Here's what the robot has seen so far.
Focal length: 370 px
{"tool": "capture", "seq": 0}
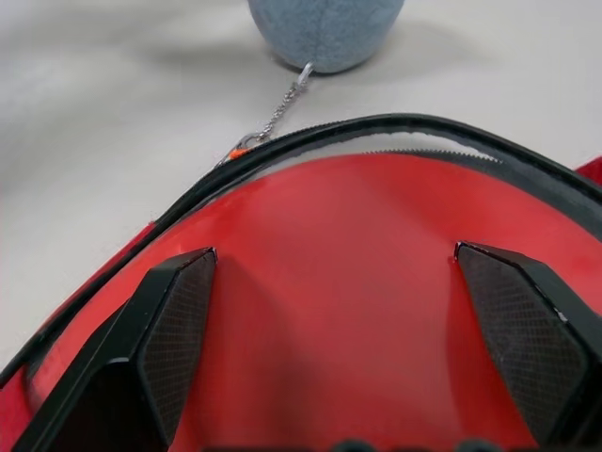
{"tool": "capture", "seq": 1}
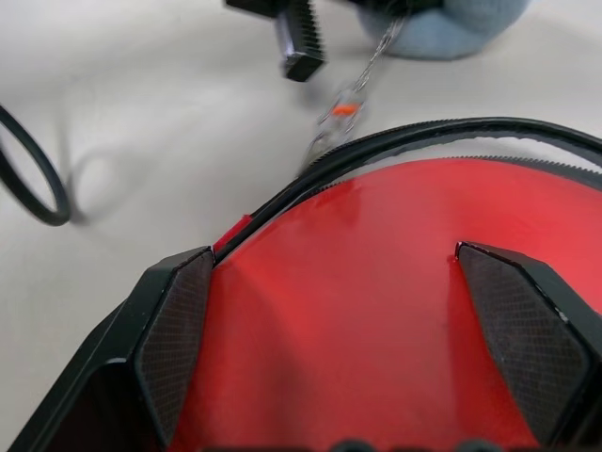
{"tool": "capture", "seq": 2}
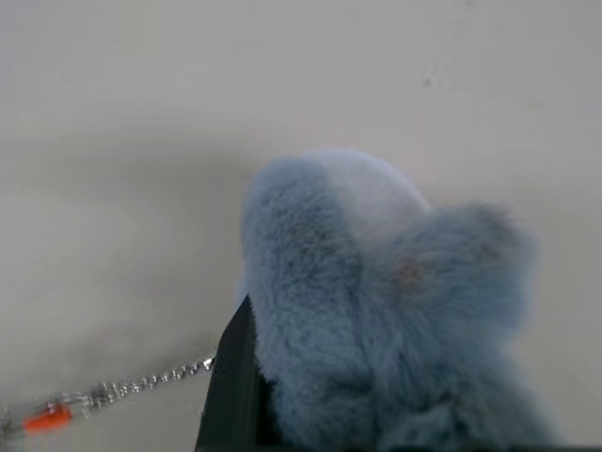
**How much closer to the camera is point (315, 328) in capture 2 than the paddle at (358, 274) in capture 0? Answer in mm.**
41

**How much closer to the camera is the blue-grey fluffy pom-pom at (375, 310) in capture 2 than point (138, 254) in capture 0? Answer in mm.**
50

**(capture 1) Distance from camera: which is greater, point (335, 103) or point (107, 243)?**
point (335, 103)

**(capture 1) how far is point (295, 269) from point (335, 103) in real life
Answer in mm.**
82

